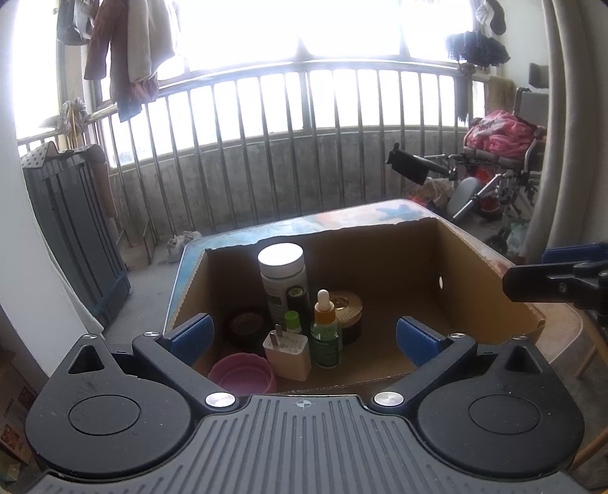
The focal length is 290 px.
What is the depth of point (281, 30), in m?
1.334
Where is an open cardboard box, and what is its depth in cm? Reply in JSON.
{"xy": [475, 273], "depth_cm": 28.0}
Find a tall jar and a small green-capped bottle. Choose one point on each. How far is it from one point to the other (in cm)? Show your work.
Tall jar: pixel (283, 281), depth ≈ 30.6 cm
Small green-capped bottle: pixel (292, 321), depth ≈ 28.5 cm
Offset across the image ≈ 4.1 cm
Depth offset = 30.6 - 28.5 = 2.1 cm
Distance = sqrt(offset across the image^2 + depth offset^2) = sqrt(4.1^2 + 2.1^2) = 4.6 cm
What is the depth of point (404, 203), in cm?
71.2
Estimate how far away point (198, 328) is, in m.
0.118
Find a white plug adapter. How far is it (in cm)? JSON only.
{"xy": [287, 355], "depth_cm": 26.5}
